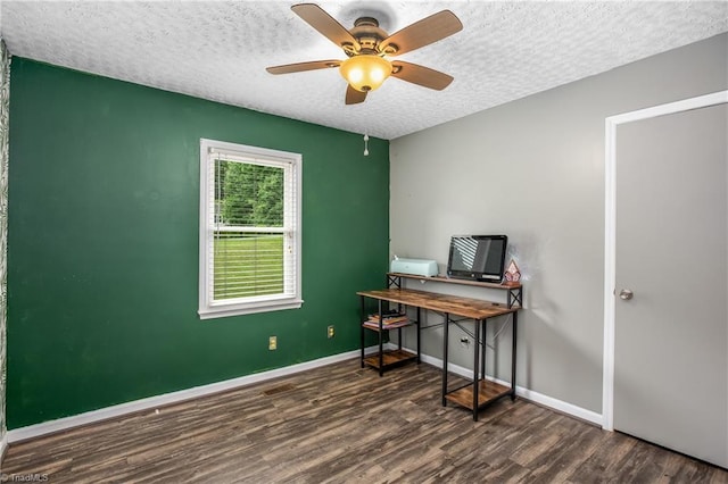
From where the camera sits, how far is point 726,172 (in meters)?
2.17

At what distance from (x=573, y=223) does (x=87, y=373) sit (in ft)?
12.5

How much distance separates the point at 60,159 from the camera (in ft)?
8.65

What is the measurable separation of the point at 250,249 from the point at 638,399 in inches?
128

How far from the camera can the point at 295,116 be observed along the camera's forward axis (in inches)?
144

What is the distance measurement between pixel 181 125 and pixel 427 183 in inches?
96.1

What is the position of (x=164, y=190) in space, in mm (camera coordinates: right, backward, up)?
(-1633, -3031, 423)

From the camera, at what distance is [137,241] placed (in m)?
2.91

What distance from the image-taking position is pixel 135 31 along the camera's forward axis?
217 centimetres

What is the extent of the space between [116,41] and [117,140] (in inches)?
31.6

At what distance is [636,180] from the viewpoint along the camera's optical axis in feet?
8.29

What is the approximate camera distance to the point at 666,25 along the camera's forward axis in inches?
82.7

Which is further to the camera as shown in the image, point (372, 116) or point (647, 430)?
point (372, 116)

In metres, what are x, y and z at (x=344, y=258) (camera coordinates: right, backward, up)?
(-0.22, -4.14, -0.18)

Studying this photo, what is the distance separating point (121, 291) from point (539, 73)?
354 cm

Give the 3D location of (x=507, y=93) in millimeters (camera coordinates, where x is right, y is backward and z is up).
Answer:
(1199, -3088, 1237)

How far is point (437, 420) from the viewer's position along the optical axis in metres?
2.76

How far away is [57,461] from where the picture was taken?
7.39 ft

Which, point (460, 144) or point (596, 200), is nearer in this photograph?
point (596, 200)

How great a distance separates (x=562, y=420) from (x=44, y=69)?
4.50m
